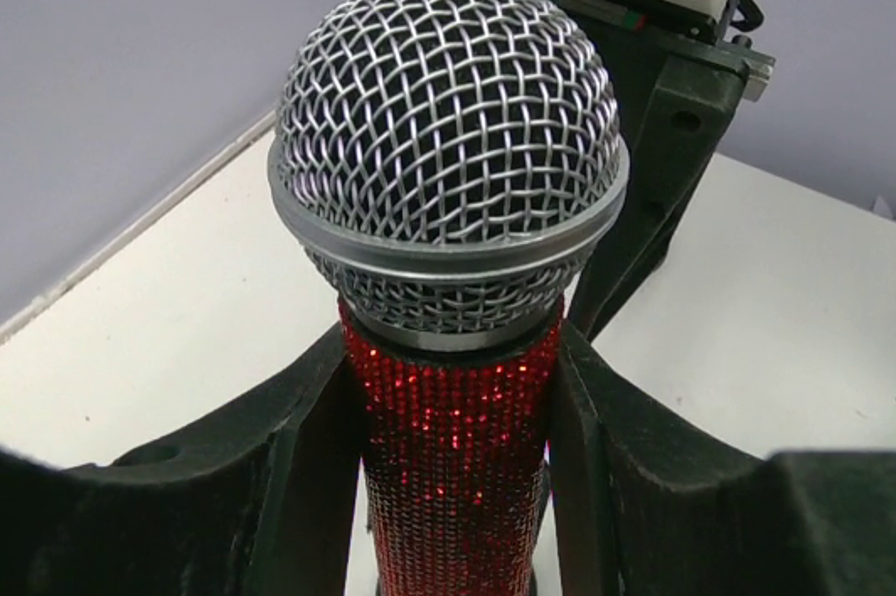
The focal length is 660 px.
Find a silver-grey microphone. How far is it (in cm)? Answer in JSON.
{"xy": [452, 160], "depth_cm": 7.7}
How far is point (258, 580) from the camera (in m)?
0.074
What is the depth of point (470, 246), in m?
0.080
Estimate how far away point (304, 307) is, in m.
0.595
